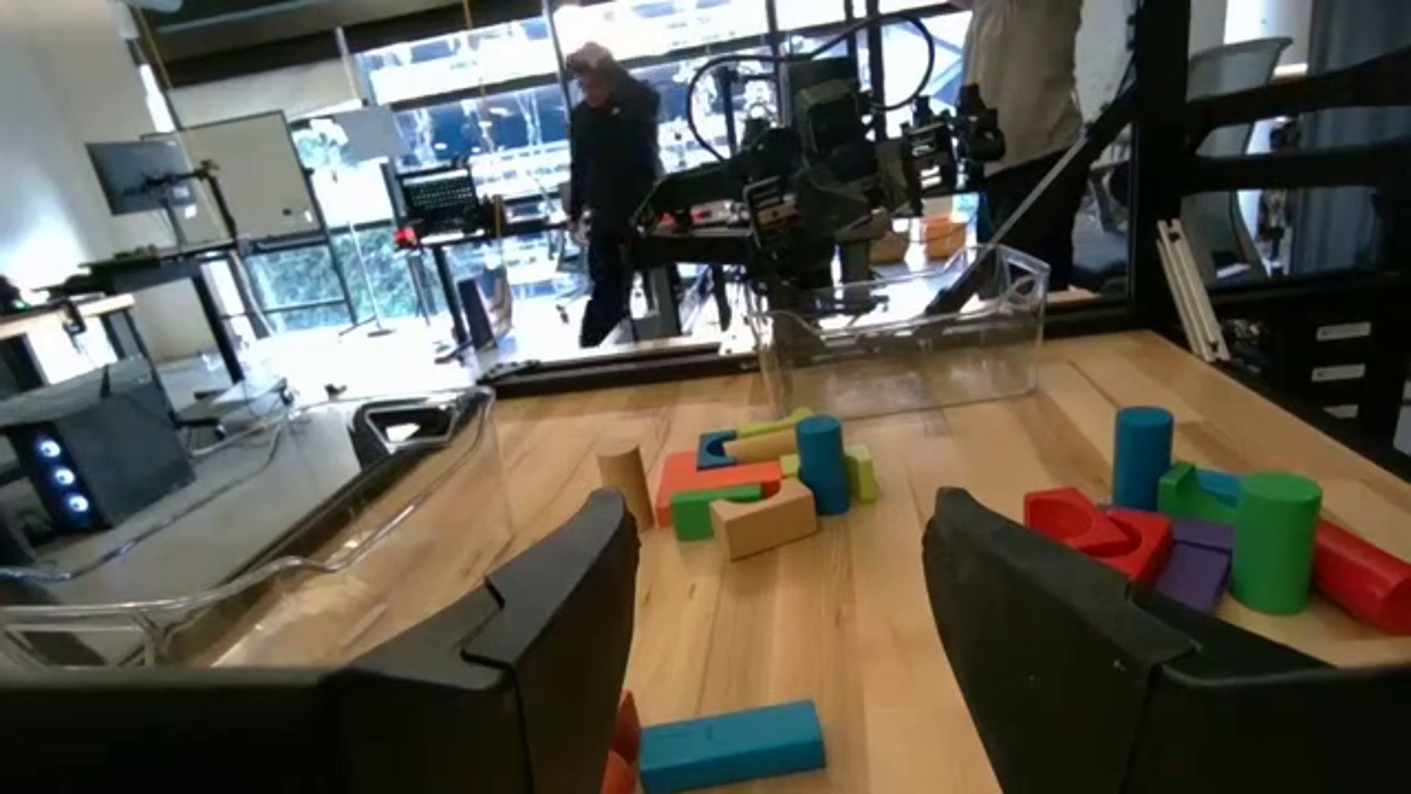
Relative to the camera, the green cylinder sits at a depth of 297 mm.
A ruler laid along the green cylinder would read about 59 mm.
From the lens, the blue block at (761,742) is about 274 mm away.
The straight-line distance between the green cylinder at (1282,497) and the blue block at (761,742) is 240 mm.
